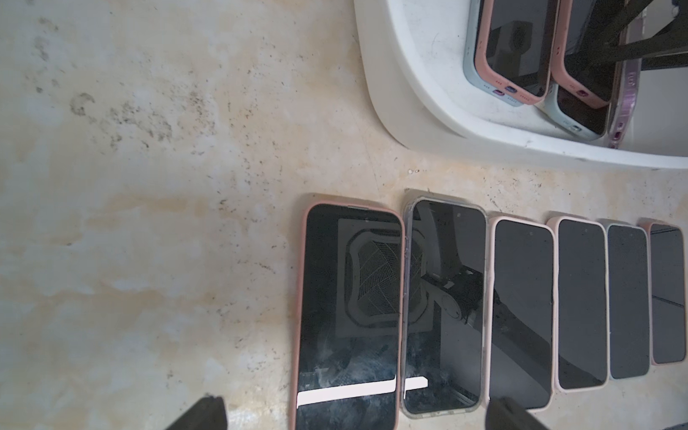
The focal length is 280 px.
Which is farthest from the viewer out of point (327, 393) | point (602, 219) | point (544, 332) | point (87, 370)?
point (602, 219)

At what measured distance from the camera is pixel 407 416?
184 mm

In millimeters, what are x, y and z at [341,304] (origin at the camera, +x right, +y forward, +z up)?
(-1, 180, -55)

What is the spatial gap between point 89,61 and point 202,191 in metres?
0.082

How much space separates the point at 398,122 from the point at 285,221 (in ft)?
0.307

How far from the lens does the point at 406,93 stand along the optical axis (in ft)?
0.509

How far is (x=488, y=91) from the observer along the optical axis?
0.815ft

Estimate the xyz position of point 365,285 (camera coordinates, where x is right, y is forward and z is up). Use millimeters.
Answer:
(15, 188, -45)

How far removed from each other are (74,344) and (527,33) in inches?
14.15

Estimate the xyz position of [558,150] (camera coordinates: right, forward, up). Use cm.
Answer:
(12.0, 16.2, 3.3)

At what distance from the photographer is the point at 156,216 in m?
0.155

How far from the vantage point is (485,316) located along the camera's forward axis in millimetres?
218

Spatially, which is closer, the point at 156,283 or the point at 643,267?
the point at 156,283

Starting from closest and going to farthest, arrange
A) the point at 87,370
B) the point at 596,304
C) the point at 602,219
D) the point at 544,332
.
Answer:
the point at 87,370 < the point at 544,332 < the point at 596,304 < the point at 602,219

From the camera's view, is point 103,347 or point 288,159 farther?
point 288,159

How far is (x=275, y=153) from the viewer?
185 mm

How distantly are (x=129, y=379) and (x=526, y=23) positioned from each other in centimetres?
35.6

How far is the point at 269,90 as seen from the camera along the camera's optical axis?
0.189 m

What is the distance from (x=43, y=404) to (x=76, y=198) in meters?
0.091

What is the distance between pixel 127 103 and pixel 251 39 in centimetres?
8.1

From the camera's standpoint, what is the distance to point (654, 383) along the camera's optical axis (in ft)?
0.968

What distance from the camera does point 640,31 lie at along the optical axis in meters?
0.227

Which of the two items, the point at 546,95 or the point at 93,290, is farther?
the point at 546,95
